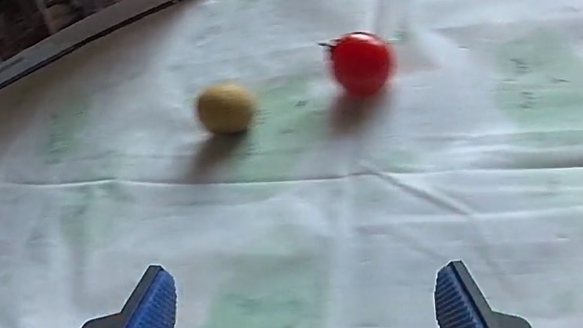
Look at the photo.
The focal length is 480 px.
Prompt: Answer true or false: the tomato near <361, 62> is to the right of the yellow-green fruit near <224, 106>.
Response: True.

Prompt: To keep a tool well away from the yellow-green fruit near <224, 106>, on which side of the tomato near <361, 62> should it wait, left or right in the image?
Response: Right.

